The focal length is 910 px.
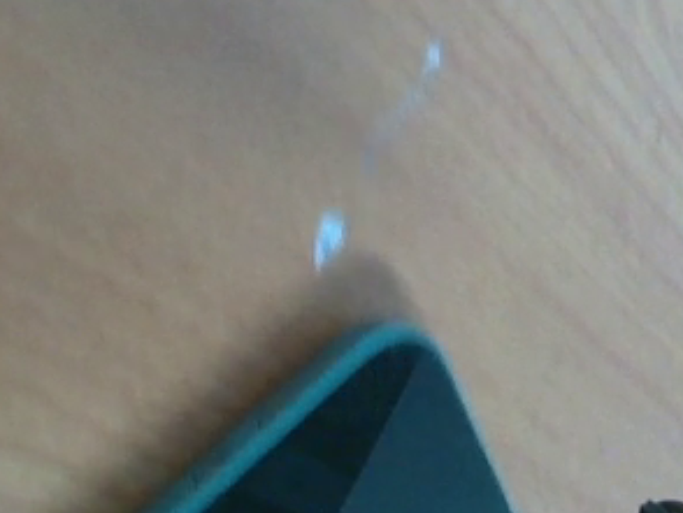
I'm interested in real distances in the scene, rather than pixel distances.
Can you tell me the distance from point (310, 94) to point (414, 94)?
0.069 ft

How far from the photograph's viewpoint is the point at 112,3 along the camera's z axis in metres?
0.11

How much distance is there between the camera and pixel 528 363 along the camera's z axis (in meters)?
0.17

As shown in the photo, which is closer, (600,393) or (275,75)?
(275,75)

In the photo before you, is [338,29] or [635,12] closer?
[338,29]

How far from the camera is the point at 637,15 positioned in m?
0.18

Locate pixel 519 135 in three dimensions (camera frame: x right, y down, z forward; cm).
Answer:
(3.0, -2.1, 16.2)

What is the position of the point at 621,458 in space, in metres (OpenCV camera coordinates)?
(0.056, 0.041, 0.198)

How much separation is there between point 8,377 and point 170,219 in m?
0.03

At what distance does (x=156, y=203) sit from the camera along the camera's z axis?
0.12 m

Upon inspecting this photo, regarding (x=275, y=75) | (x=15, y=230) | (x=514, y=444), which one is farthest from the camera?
(x=514, y=444)

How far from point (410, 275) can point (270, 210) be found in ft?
0.10

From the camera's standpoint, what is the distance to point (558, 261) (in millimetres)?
175

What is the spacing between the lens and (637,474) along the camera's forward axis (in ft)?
0.67

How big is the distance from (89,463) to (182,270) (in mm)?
28

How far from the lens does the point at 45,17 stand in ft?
0.34

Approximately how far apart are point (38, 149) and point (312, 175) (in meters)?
0.04

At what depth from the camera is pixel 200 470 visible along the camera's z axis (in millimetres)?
124

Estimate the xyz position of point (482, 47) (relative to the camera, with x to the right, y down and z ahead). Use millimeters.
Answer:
(22, -34, 153)

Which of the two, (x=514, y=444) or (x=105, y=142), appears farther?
(x=514, y=444)

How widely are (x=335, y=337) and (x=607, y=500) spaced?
86 mm

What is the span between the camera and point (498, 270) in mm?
163

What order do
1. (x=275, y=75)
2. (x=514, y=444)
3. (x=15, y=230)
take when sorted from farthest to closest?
(x=514, y=444)
(x=275, y=75)
(x=15, y=230)
